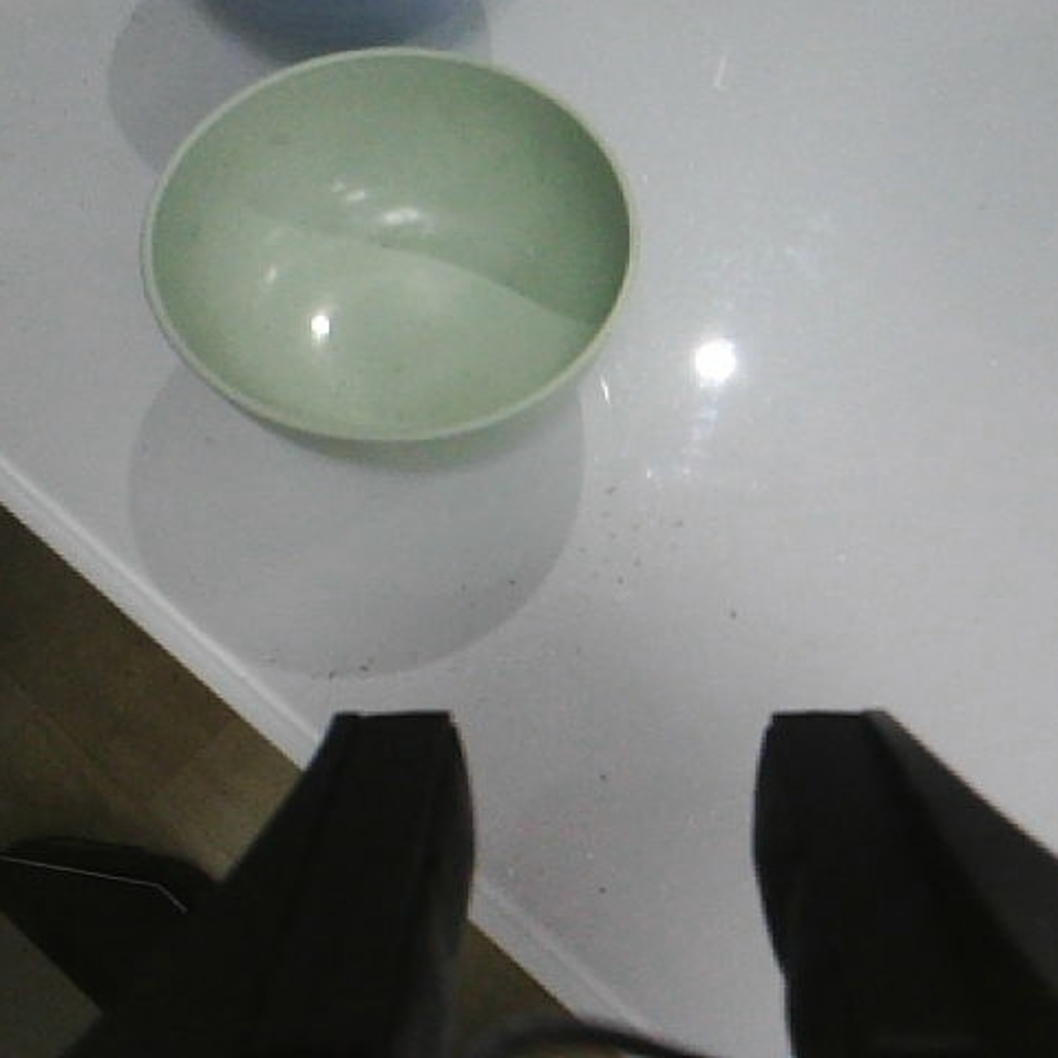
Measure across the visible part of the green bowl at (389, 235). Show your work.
True span ≈ 12.9 cm
Edge pixels: (144, 245), (630, 245)
Apparent span = 630 − 144 = 486 px
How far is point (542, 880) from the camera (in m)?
0.286
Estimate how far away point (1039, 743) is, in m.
0.309
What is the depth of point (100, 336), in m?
0.346
